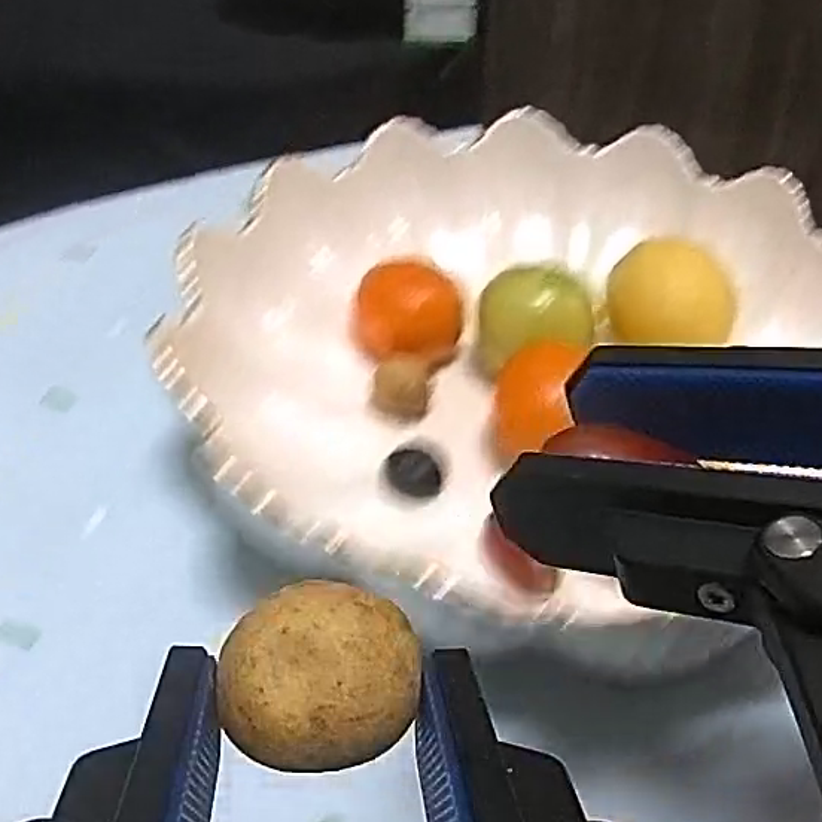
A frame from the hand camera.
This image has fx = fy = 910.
Prompt: Depth estimate for the round tan fruit at (316,676), please. Round it.
Response: about 0.11 metres

Prompt: Does the round tan fruit at (316,676) fit in 0.01 metres of space side to side?
Response: no

